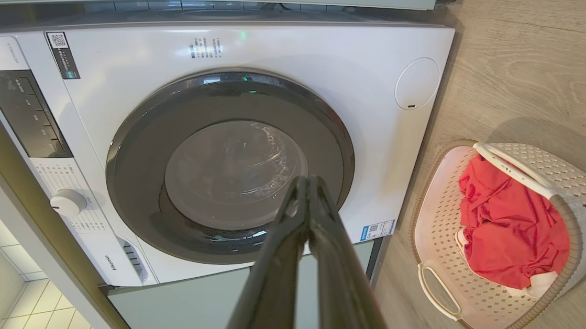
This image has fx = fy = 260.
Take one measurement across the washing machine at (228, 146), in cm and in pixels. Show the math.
Real size ≈ 81.6 cm
Edge pixels: (20, 151), (420, 143)
Size in the image = √((420 − 20)² + (151 − 143)²) = 400 px
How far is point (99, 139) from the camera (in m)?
0.447
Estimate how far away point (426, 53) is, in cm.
53.0
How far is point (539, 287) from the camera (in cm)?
36.2
